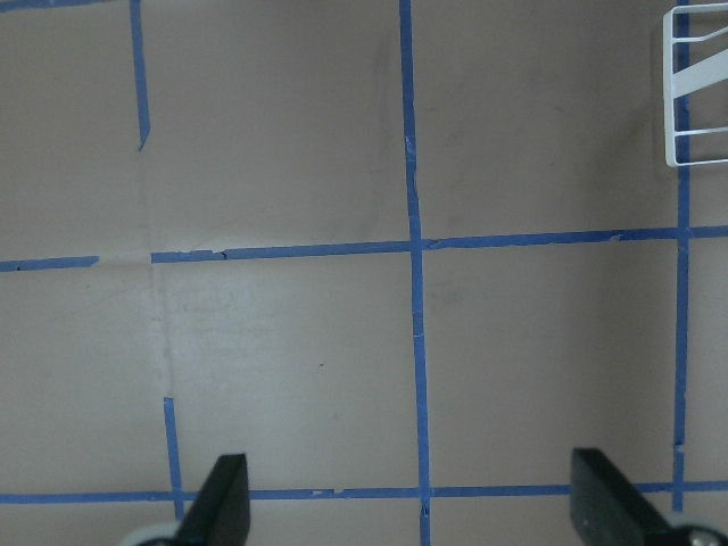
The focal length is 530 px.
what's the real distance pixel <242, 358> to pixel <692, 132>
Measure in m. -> 0.453 meters
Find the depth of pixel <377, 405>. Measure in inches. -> 19.9 inches
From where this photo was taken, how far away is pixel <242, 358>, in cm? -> 50.8 centimeters
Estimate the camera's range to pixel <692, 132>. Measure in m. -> 0.456 meters
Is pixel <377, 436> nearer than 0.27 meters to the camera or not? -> no
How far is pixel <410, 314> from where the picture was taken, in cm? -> 49.3 centimeters
